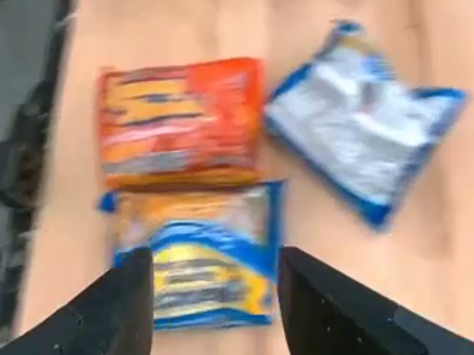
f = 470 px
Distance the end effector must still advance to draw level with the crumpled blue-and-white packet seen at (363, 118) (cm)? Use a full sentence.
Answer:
The axial distance from the jaws to the crumpled blue-and-white packet seen at (363, 118) is 25.6 cm.
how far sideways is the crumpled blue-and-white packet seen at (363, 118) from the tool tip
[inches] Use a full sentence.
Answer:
Laterally, the crumpled blue-and-white packet seen at (363, 118) lies away from the gripper tips by 5.2 in to the right.
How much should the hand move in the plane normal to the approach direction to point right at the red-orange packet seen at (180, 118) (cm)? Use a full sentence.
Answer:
Move the gripper 0.7 cm to the left and 2.6 cm down.
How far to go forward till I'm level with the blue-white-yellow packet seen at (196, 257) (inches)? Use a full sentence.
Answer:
Moving straight along its axis, the tool tip reaches the level of the blue-white-yellow packet seen at (196, 257) after 7.6 in.
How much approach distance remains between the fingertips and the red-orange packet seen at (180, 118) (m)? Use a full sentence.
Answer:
The approach-axis offset between the TCP and the red-orange packet seen at (180, 118) is 0.275 m.
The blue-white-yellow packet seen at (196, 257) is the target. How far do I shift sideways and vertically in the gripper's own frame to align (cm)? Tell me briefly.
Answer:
Move 0.4 cm to the right and 10.7 cm down.
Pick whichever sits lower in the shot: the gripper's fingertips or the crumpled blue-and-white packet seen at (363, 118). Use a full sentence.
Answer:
The gripper's fingertips are lower in the shot.
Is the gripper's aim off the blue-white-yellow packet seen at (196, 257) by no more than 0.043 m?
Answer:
no
